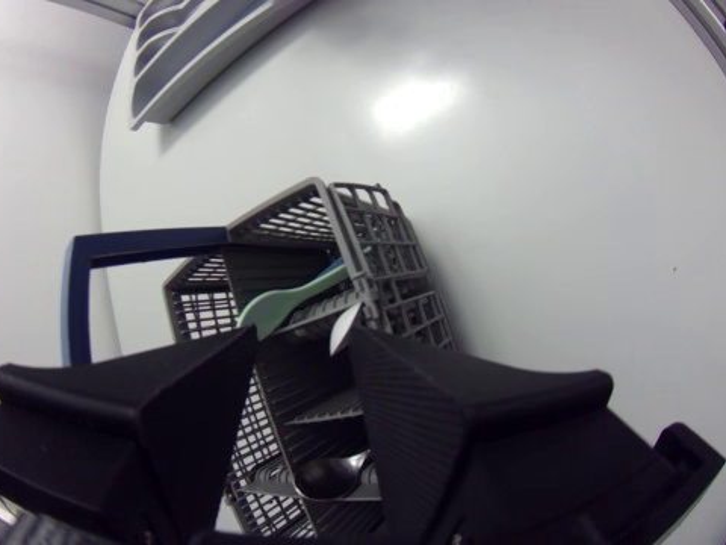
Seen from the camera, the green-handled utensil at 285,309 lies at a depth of 6.9 in.
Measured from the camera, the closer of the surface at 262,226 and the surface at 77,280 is the surface at 77,280.
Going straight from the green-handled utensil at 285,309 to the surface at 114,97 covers 28.5 in.
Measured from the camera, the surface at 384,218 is 7.3 in away.
